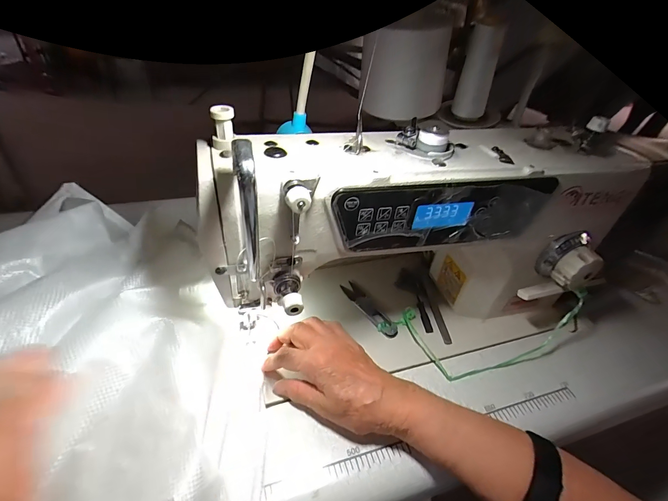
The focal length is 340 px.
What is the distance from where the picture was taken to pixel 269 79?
1.92m

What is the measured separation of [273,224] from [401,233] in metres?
0.11

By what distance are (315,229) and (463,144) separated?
0.536 feet

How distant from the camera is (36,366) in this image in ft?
0.78

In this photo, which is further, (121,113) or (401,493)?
(121,113)

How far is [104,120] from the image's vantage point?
155.5 centimetres

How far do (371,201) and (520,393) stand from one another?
268mm

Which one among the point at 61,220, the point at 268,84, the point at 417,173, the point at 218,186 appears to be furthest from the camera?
the point at 268,84

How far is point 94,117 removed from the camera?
1532mm

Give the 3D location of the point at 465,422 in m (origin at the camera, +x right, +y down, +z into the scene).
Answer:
(0.114, 0.148, 0.297)

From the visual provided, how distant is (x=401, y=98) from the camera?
1.989ft

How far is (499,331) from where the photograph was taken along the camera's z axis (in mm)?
424

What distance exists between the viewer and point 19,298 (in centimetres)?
26.1

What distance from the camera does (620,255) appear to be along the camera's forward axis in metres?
0.49

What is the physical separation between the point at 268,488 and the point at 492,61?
66.4 cm

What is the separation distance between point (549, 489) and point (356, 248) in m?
0.24

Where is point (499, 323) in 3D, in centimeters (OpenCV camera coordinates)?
(20.7, 9.1, 42.9)

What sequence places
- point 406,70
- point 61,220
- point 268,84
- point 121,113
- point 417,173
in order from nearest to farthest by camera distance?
1. point 417,173
2. point 61,220
3. point 406,70
4. point 121,113
5. point 268,84

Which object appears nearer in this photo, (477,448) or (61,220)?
(477,448)

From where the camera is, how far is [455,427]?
0.946ft

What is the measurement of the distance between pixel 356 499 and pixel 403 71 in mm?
605

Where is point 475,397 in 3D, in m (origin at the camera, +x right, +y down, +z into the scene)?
(0.147, 0.152, 0.354)

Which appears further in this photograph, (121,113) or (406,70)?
(121,113)
